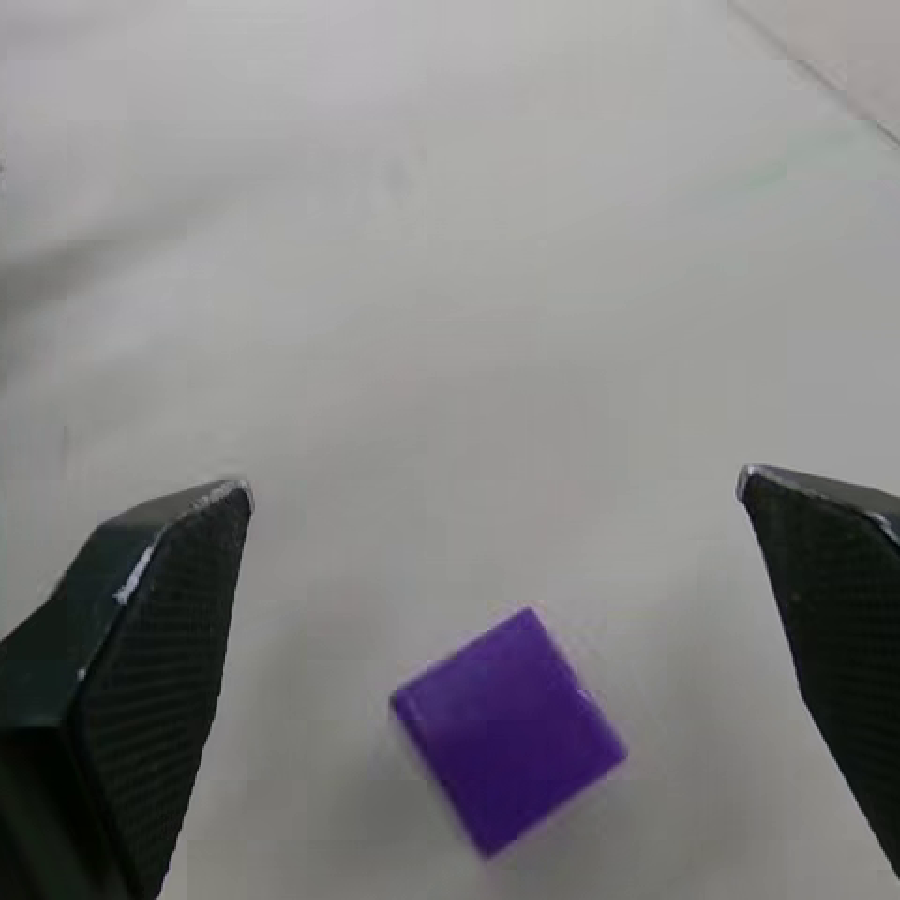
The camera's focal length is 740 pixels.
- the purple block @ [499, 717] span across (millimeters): 24
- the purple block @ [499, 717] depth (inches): 4.1
